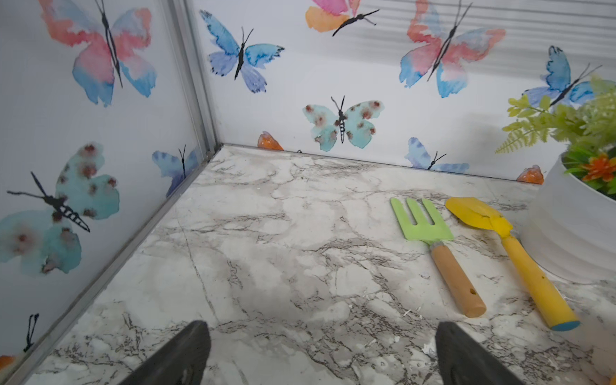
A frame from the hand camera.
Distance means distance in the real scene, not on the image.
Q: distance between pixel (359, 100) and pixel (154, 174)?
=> 15 inches
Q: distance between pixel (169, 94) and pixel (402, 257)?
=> 17 inches
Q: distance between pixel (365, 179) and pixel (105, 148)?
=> 15 inches
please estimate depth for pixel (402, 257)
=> 12 inches
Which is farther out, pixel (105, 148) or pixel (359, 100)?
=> pixel (359, 100)
